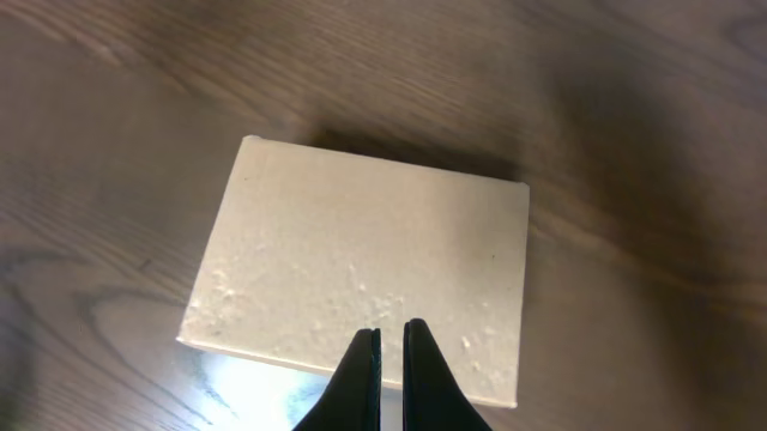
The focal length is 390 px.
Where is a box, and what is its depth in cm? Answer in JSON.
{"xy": [361, 259], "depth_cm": 25.0}
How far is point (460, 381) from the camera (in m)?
0.24
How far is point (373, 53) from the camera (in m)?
0.38
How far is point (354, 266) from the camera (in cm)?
24.8
